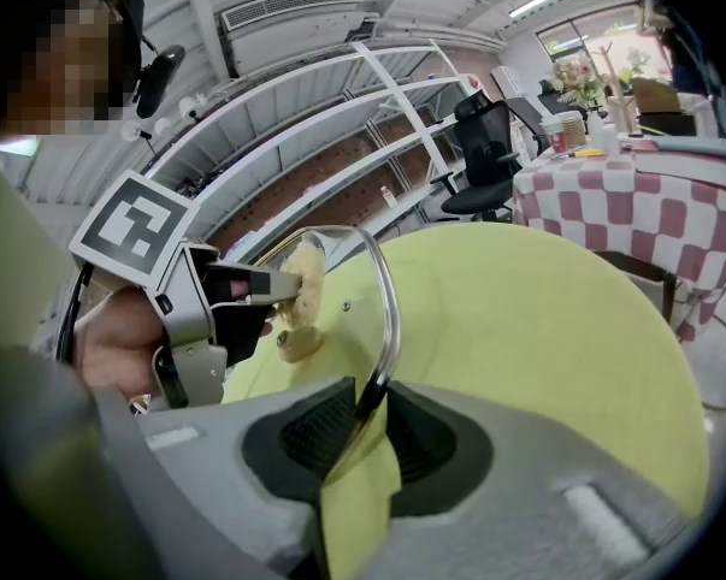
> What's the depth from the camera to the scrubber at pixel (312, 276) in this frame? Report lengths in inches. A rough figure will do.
7 in
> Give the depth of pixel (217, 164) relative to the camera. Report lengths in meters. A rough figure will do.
1.16 m
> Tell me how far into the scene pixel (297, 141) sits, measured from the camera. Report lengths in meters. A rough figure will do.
1.04 m
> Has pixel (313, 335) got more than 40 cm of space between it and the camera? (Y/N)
N
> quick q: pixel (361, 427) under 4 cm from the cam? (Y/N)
N
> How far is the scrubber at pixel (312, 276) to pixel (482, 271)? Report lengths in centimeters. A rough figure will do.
17 cm
